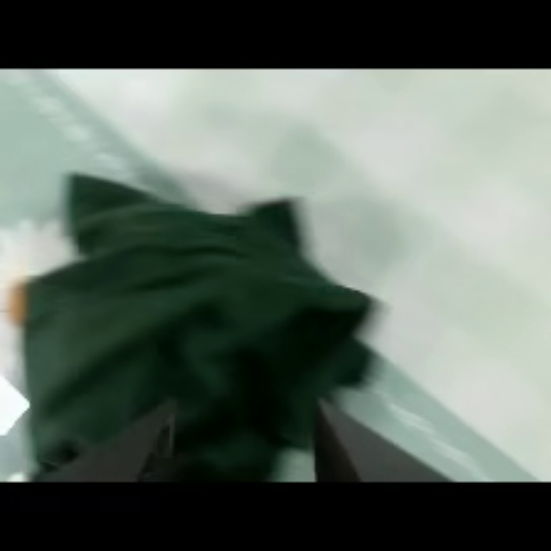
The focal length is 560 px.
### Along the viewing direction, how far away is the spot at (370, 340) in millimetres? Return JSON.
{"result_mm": 357}

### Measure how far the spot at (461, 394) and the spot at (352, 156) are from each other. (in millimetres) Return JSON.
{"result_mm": 162}

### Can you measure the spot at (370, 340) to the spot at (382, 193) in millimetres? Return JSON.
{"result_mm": 92}

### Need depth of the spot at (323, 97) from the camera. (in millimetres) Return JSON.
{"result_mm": 358}

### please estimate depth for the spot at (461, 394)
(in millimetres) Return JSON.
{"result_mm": 343}

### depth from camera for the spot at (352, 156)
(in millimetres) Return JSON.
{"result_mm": 354}

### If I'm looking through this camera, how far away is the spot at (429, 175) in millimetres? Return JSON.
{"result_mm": 341}

